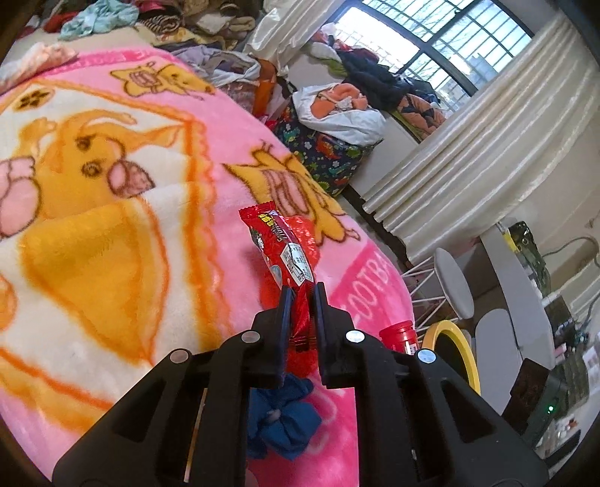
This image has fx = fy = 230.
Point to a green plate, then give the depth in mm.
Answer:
I can't answer that: there isn't a green plate in the photo.
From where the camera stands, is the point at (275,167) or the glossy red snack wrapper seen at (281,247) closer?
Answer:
the glossy red snack wrapper seen at (281,247)
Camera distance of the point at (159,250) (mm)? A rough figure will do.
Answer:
153 mm
